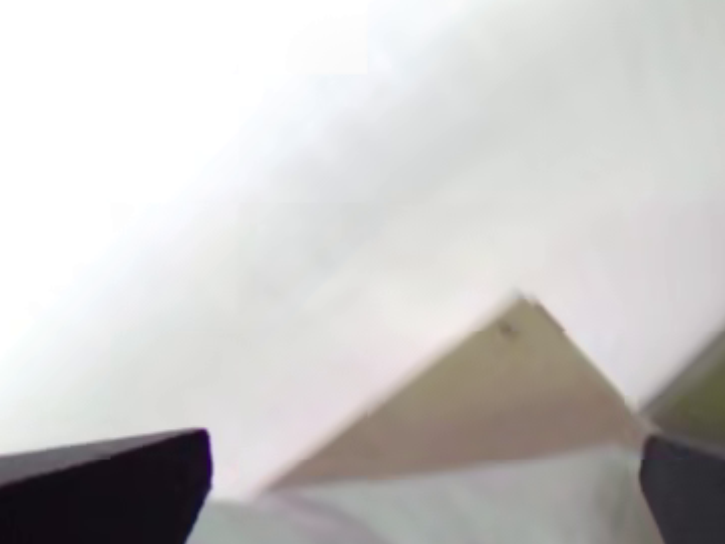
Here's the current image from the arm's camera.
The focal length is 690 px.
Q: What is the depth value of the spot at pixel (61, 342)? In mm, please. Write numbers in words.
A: Three hundred sixty-one millimetres.
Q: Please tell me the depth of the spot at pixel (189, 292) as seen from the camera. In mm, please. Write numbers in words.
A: Three hundred seventy-seven millimetres.
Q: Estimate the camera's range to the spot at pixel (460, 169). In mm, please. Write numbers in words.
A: Four hundred three millimetres.
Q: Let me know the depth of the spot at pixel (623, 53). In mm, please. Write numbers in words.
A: Four hundred millimetres.
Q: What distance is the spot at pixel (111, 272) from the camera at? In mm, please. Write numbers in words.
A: Three hundred fifty-two millimetres.
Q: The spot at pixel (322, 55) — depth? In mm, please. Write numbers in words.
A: Three hundred thirty-four millimetres.
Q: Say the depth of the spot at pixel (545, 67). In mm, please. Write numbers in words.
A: Three hundred eighty-six millimetres.
